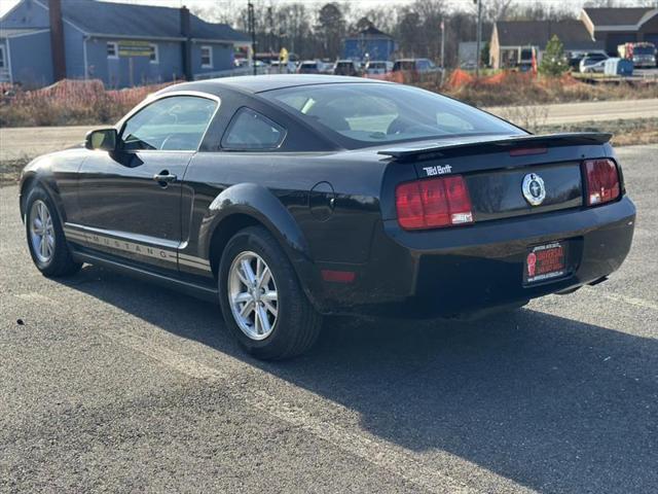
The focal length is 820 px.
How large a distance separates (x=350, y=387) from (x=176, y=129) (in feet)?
7.31

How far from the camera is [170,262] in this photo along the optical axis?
5242 mm

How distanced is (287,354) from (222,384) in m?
0.40

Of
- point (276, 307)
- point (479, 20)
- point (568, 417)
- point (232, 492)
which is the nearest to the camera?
point (232, 492)

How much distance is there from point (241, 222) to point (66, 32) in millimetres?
47038

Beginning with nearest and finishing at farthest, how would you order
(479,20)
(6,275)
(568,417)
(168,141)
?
(568,417), (168,141), (6,275), (479,20)

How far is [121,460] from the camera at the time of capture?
3471 mm

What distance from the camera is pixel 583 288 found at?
20.1ft

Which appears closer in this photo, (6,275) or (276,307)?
(276,307)

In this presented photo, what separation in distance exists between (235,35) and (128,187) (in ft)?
176

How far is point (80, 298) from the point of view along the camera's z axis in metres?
6.05

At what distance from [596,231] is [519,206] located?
0.55 metres

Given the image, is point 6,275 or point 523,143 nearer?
point 523,143

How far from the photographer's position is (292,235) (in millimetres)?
4270

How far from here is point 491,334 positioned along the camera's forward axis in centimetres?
506

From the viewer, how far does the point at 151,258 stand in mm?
5418

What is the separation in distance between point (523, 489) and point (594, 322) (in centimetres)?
236

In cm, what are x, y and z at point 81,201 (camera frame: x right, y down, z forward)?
(-184, -34, 609)

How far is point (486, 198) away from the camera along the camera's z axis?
4066mm

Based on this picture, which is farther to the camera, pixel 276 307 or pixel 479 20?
pixel 479 20

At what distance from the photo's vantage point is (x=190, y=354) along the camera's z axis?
189 inches

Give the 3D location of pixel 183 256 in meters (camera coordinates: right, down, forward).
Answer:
(-0.91, 0.06, 5.11)

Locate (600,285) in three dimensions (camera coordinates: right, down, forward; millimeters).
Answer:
(2066, 293, 6215)
